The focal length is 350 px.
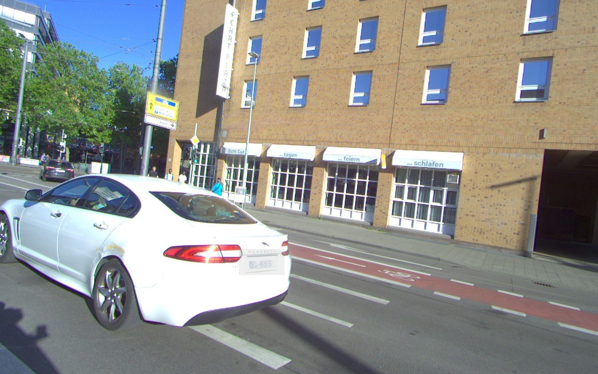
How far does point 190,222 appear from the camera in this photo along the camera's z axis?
3.27 meters

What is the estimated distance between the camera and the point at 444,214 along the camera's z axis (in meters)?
16.0

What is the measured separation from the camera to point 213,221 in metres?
3.37

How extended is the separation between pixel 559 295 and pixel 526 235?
6614mm

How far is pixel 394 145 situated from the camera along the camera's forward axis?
1716 centimetres

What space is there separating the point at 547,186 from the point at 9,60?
6697 centimetres

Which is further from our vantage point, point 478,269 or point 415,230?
point 415,230

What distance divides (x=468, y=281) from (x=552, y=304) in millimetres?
1763

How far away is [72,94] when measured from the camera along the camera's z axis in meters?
56.6

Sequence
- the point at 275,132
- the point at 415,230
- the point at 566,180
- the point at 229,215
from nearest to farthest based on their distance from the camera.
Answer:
the point at 229,215, the point at 415,230, the point at 275,132, the point at 566,180

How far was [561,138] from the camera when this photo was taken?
13.6m

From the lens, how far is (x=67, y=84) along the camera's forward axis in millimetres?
57464

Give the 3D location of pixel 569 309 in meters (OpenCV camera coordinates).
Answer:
(5.44, 2.38, 6.80)

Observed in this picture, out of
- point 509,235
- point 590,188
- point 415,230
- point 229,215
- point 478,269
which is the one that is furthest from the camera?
point 590,188

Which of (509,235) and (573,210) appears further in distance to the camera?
(573,210)

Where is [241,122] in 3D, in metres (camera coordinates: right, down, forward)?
(-3.72, -4.00, 22.70)

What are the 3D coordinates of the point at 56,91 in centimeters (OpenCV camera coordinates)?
(-4134, -1567, 6036)

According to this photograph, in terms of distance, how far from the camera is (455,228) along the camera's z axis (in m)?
15.6

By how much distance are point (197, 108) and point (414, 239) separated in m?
17.6

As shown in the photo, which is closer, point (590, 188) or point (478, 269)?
point (478, 269)

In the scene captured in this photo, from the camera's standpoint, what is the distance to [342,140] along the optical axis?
18.7 metres

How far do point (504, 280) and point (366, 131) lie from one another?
10361mm

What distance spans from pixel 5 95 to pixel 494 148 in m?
61.7
